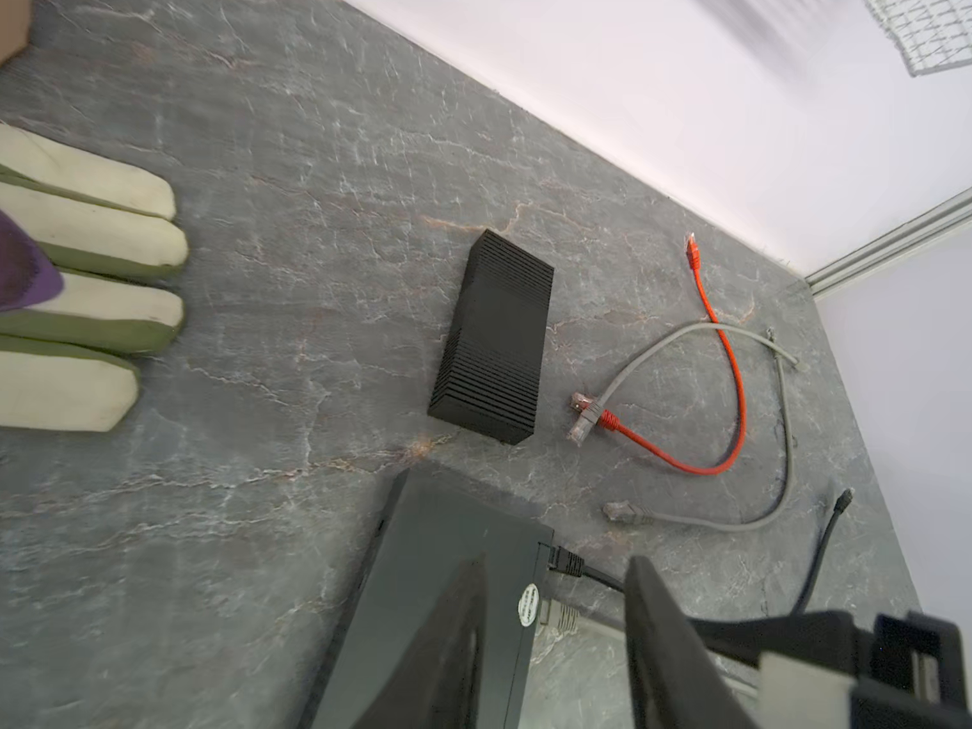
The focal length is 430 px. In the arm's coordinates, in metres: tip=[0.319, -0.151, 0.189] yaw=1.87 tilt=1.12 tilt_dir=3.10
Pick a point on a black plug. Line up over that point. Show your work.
Black plug: pixel (567, 561)
Where the gripper would land: (357, 608)
Gap right in the picture ≈ 0.127 m
Gap up in the picture ≈ 0.026 m
Picture right, in the arm's axes = (cos(yaw), sin(yaw)) = (cos(1.87), sin(1.87)) = (-0.295, 0.956)
Picture up, in the arm's axes = (-sin(yaw), cos(yaw)) = (-0.956, -0.295)
Move = gap right × picture right + gap up × picture up = 0.127 × (-0.295, 0.956) + 0.026 × (-0.956, -0.295) = (-0.062, 0.114) m
New position = tip + move = (0.319, -0.151) + (-0.062, 0.114) = (0.257, -0.037) m
Length of the move = √((-0.062)² + 0.114²) = 0.130 m
Lined up already (within 0.02 m)? 0.130 ≥ 0.02, so no
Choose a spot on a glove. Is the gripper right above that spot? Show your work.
Glove: pixel (59, 246)
Where the gripper would land: (357, 608)
Gap right in the picture ≈ -0.159 m
Gap up in the picture ≈ 0.135 m
Picture right, in the arm's axes = (cos(yaw), sin(yaw)) = (cos(1.87), sin(1.87)) = (-0.295, 0.956)
Picture up, in the arm's axes = (-sin(yaw), cos(yaw)) = (-0.956, -0.295)
Move = gap right × picture right + gap up × picture up = -0.159 × (-0.295, 0.956) + 0.135 × (-0.956, -0.295) = (-0.082, -0.192) m
New position = tip + move = (0.319, -0.151) + (-0.082, -0.192) = (0.237, -0.343) m
Length of the move = √((-0.082)² + (-0.192)²) = 0.209 m
Lined up (within 0.02 m)? 0.209 ≥ 0.02, so no
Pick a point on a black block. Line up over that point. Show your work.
Black block: pixel (498, 340)
Where the gripper would land: (357, 608)
Gap right in the picture ≈ 0.060 m
Gap up in the picture ≈ 0.152 m
Picture right, in the arm's axes = (cos(yaw), sin(yaw)) = (cos(1.87), sin(1.87)) = (-0.295, 0.956)
Picture up, in the arm's axes = (-sin(yaw), cos(yaw)) = (-0.956, -0.295)
Move = gap right × picture right + gap up × picture up = 0.060 × (-0.295, 0.956) + 0.152 × (-0.956, -0.295) = (-0.163, 0.013) m
New position = tip + move = (0.319, -0.151) + (-0.163, 0.013) = (0.156, -0.138) m
Length of the move = √((-0.163)² + 0.013²) = 0.164 m
Lined up already (within 0.02 m)? 0.164 ≥ 0.02, so no
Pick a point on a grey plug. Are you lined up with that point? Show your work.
Grey plug: pixel (558, 616)
Where the gripper would land: (357, 608)
Gap right in the picture ≈ 0.131 m
Gap up in the picture ≈ -0.002 m
Picture right, in the arm's axes = (cos(yaw), sin(yaw)) = (cos(1.87), sin(1.87)) = (-0.295, 0.956)
Picture up, in the arm's axes = (-sin(yaw), cos(yaw)) = (-0.956, -0.295)
Move = gap right × picture right + gap up × picture up = 0.131 × (-0.295, 0.956) + (-0.002) × (-0.956, -0.295) = (-0.037, 0.126) m
New position = tip + move = (0.319, -0.151) + (-0.037, 0.126) = (0.282, -0.025) m
Length of the move = √((-0.037)² + 0.126²) = 0.131 m
Lined up (within 0.02 m)? 0.131 ≥ 0.02, so no
